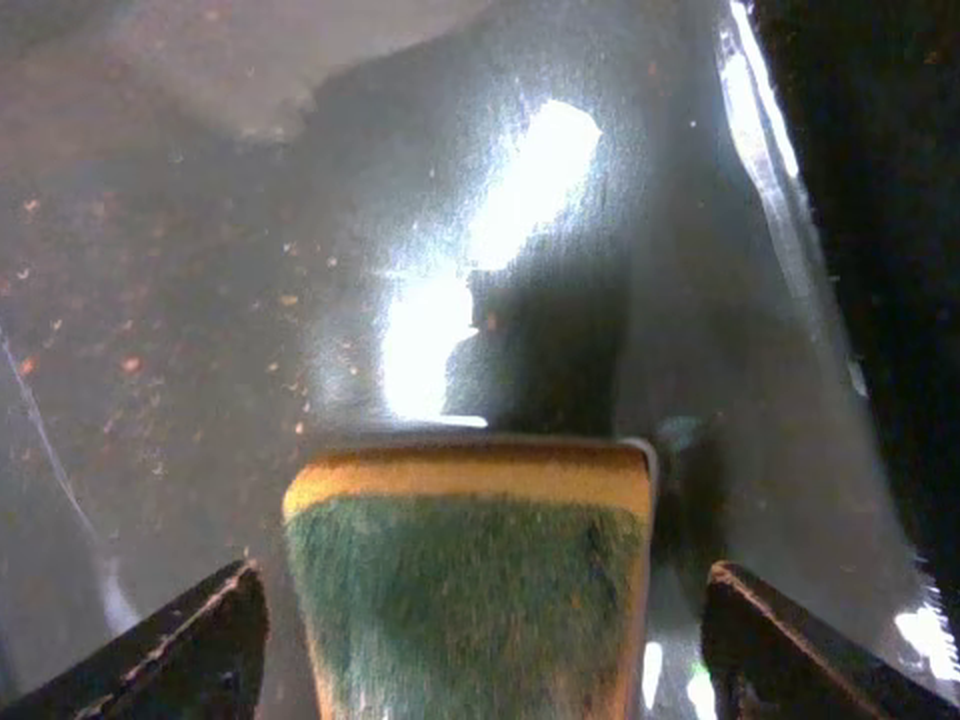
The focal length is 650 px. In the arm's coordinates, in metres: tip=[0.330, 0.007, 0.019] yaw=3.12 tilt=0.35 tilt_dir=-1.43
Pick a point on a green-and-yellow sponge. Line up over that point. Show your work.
Green-and-yellow sponge: pixel (471, 581)
Going straight down, the gripper lands at: (480, 595)
Offset right in the picture ~ -0.002 m
Offset up in the picture ~ 0.002 m
Picture right, in the arm's axes = (cos(yaw), sin(yaw)) = (cos(3.12), sin(3.12)) = (-1.000, 0.022)
Picture up, in the arm's axes = (-sin(yaw), cos(yaw)) = (-0.022, -1.000)
Move = offset right * picture right + offset up * picture up = -0.002 * (-1.000, 0.022) + 0.002 * (-0.022, -1.000) = (0.002, -0.002) m
Target = tip + move = (0.330, 0.007) + (0.002, -0.002) = (0.332, 0.005) m
Distance to move = sqrt(0.002**2 + (-0.002)**2) = 0.003 m
Already lined up (within 0.02 m)? 0.003 < 0.02, so yes
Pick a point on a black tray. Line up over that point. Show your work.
Black tray: pixel (149, 239)
Going straight down, the gripper lands at: (480, 595)
Offset right in the picture ~ -0.064 m
Offset up in the picture ~ 0.055 m
Picture right, in the arm's axes = (cos(yaw), sin(yaw)) = (cos(3.12), sin(3.12)) = (-1.000, 0.022)
Picture up, in the arm's axes = (-sin(yaw), cos(yaw)) = (-0.022, -1.000)
Move = offset right * picture right + offset up * picture up = -0.064 * (-1.000, 0.022) + 0.055 * (-0.022, -1.000) = (0.063, -0.056) m
Target = tip + move = (0.330, 0.007) + (0.063, -0.056) = (0.393, -0.049) m
Distance to move = sqrt(0.063**2 + (-0.056)**2) = 0.084 m
Already lined up (within 0.02 m)? 0.084 >= 0.02, so no
